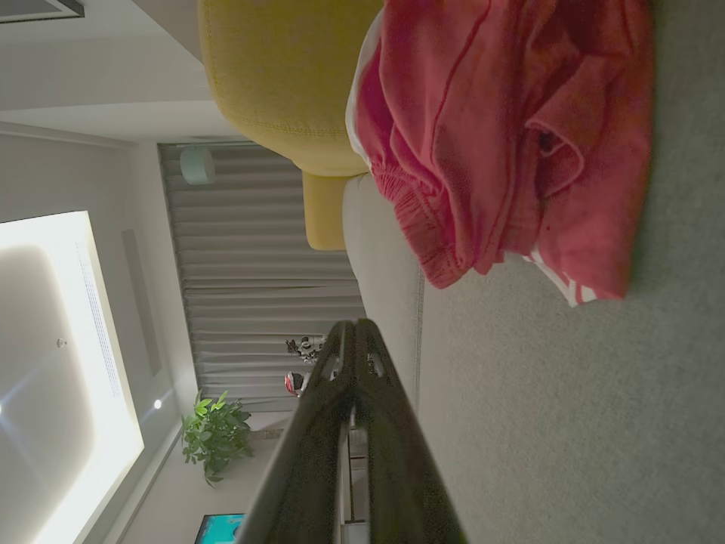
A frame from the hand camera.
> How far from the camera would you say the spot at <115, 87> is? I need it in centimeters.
About 172.1 cm.
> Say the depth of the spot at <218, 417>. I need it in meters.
Around 3.444 m.
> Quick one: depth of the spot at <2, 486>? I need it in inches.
Its depth is about 73.5 in.
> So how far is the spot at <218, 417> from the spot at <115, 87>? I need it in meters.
Close to 2.847 m.
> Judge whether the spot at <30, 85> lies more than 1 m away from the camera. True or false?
true
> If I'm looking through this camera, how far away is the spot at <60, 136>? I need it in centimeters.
It's 250.1 cm away.
